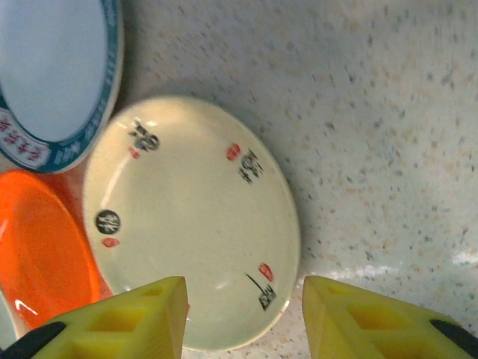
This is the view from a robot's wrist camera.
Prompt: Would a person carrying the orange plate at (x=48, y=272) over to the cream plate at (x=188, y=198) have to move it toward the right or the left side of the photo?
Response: right

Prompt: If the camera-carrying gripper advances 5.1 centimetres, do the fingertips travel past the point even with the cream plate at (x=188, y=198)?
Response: Nope.

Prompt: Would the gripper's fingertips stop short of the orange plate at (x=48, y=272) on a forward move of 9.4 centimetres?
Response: Yep.

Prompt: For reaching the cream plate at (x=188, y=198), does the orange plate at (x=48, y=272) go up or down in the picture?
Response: up

